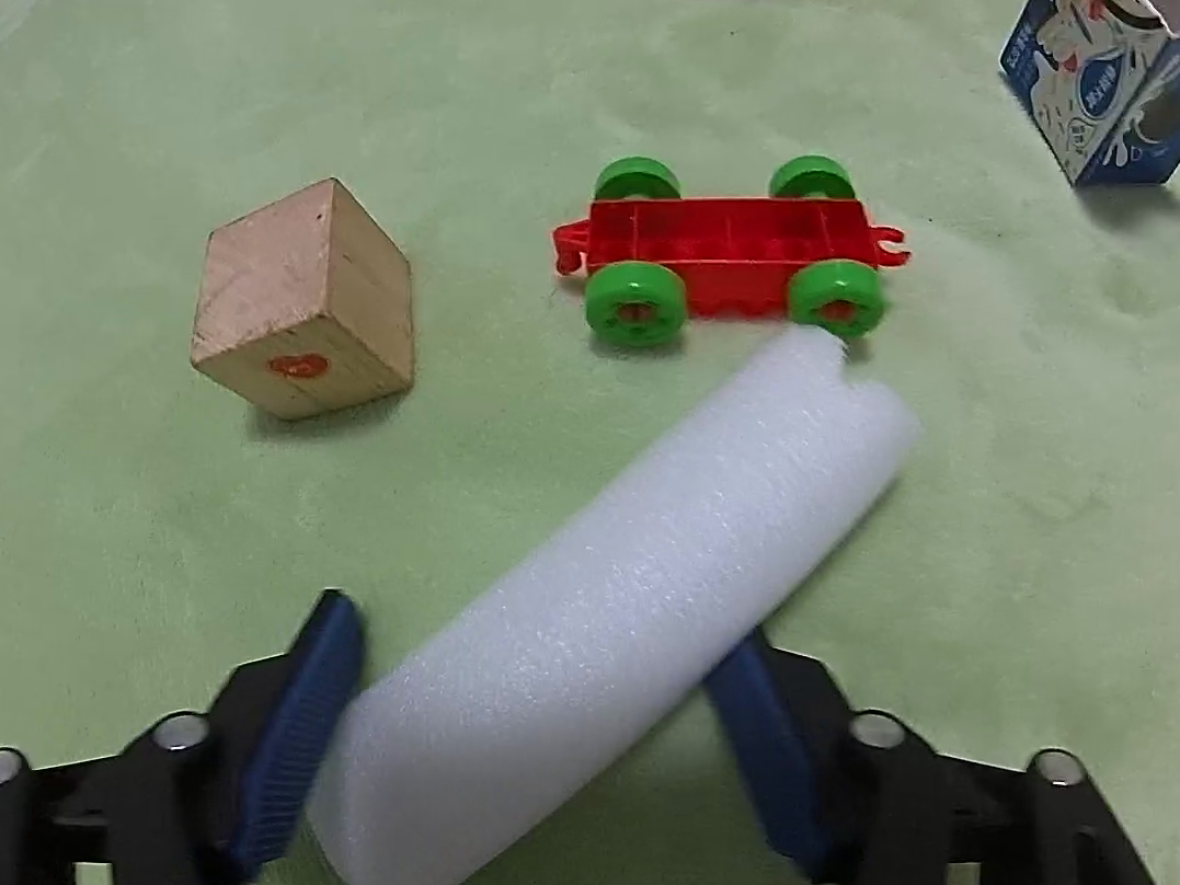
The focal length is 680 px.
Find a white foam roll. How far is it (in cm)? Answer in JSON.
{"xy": [627, 602], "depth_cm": 9.4}
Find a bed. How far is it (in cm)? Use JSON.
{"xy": [1076, 559], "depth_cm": 10.0}
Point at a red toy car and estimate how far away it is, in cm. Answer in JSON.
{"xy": [731, 257], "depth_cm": 12.7}
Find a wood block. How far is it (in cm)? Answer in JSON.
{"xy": [304, 301], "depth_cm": 11.7}
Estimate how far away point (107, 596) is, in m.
0.131
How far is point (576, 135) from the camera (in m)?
0.169
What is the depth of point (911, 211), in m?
0.141
